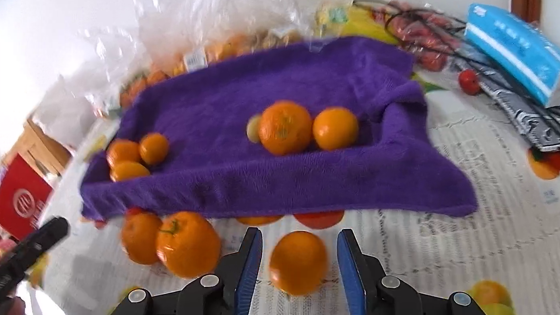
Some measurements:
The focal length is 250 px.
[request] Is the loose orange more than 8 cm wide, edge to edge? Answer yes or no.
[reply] no
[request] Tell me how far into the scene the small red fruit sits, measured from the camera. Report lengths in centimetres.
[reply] 20.1
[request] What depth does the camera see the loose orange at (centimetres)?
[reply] 11.7
